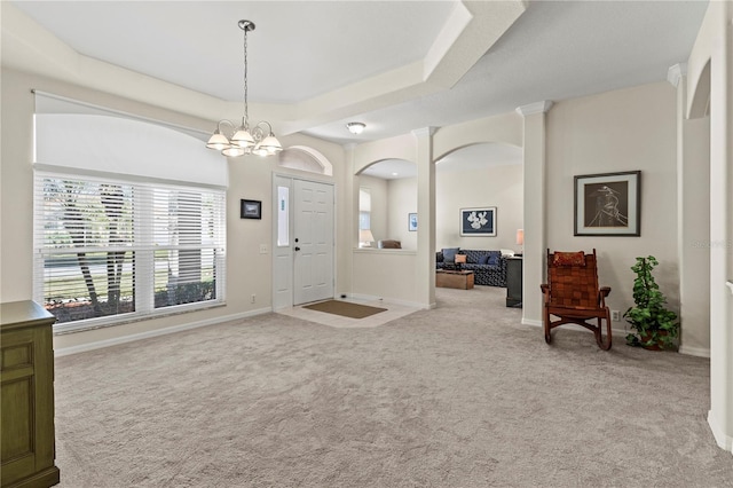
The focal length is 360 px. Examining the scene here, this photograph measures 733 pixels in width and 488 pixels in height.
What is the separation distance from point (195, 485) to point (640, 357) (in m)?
3.82

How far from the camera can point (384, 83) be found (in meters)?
3.73

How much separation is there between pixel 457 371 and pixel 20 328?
286 cm

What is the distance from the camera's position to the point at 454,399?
2.57 meters

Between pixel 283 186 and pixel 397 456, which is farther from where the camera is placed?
pixel 283 186

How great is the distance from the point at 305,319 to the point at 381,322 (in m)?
1.08

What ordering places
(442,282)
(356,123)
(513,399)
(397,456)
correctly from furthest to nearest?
1. (442,282)
2. (356,123)
3. (513,399)
4. (397,456)

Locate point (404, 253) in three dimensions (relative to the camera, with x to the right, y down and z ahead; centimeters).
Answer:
(64, 16, 595)

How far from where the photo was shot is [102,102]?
368cm

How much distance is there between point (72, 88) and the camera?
11.4 ft

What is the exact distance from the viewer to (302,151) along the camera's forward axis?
6.03 metres

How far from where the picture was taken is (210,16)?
2738mm

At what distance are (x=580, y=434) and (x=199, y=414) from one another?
2.38 m

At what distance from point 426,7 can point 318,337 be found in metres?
3.33

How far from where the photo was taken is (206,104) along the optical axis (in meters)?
4.38

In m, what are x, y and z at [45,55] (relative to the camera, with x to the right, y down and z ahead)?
(-2.64, -1.55, 2.93)

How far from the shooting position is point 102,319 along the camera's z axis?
3.79 meters

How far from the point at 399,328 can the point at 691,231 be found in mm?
3164

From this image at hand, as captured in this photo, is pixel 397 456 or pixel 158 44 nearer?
pixel 397 456

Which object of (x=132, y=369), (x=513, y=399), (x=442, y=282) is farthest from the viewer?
(x=442, y=282)

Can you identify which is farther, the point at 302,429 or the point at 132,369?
the point at 132,369

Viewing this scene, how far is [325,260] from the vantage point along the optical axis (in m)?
6.40

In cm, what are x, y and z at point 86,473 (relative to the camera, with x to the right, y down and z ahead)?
(-139, 114, 177)
